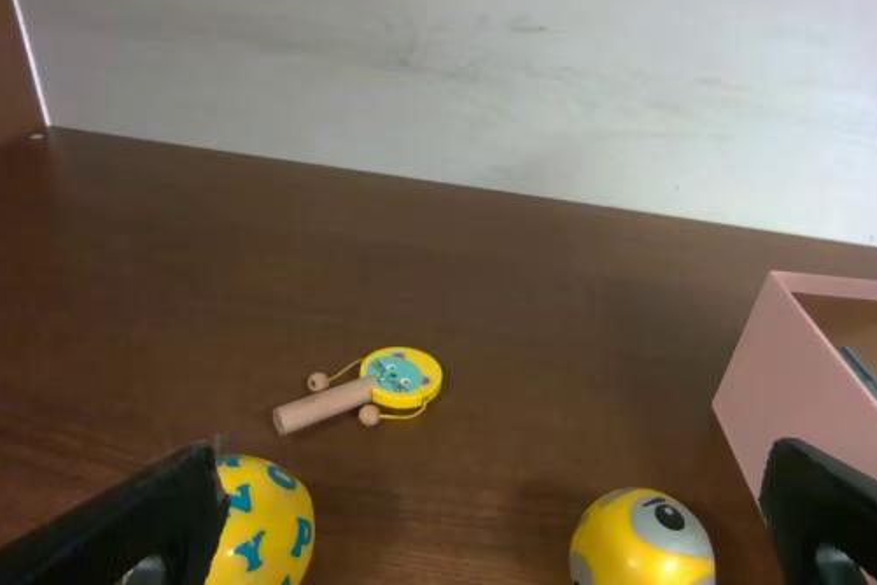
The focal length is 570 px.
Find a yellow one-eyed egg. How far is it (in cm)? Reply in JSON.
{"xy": [639, 542], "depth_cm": 21.6}
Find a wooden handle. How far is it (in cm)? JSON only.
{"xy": [319, 407], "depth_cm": 30.7}
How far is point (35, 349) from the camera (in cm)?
33.9
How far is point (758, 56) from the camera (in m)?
0.535
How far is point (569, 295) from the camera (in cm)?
46.4
